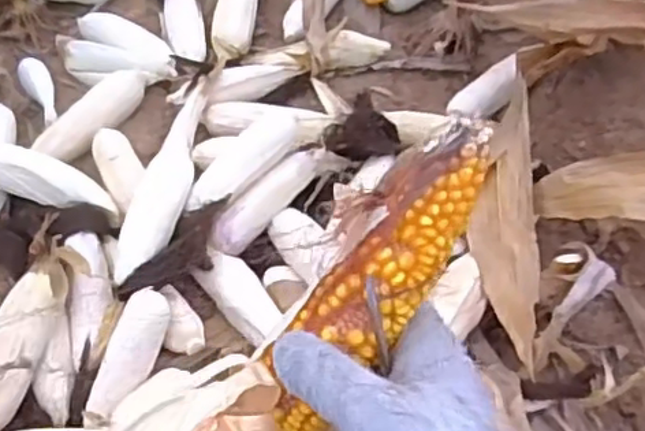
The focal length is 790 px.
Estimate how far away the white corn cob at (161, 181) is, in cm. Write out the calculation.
Edge pixels: (209, 83), (117, 285)
Actual size ≈ 28.0 cm
Size in pixels = √((209 − 117)² + (285 − 83)²) = 222 px
Distance = focal length × actual size ÷ size in pixels = 790 × 28.0 ÷ 222 = 99.6 cm
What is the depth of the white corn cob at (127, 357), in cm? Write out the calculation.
Edge pixels: (155, 290), (97, 424)
Actual size ≈ 15.9 cm
Size in pixels = √((155 − 97)² + (424 − 290)²) = 146 px
Distance = focal length × actual size ÷ size in pixels = 790 × 15.9 ÷ 146 = 86.0 cm
